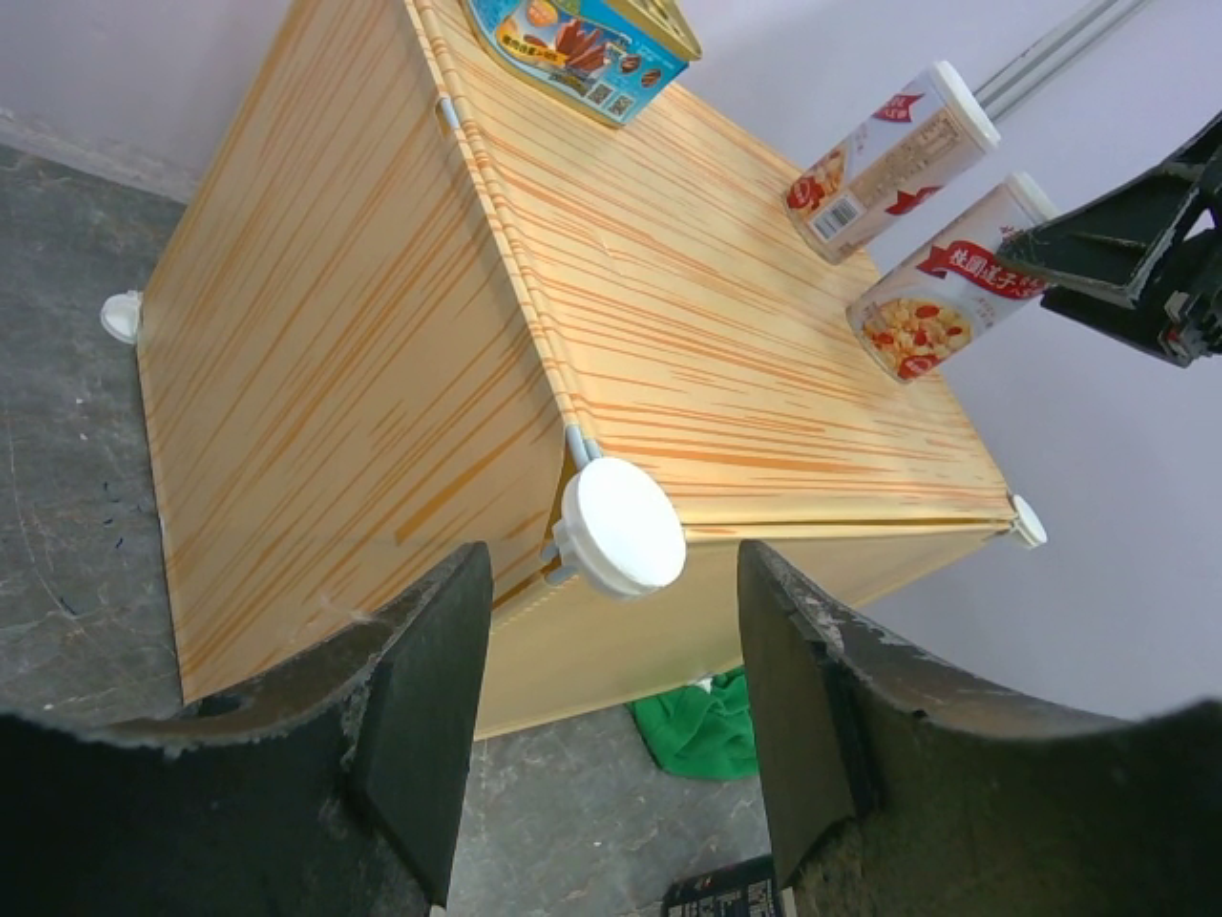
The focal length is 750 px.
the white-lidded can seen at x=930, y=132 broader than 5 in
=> No
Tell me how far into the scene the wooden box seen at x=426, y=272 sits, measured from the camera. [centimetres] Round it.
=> 25 cm
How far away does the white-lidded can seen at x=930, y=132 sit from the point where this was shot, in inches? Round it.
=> 17 in
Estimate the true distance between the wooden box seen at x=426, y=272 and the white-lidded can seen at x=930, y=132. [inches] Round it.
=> 14 in
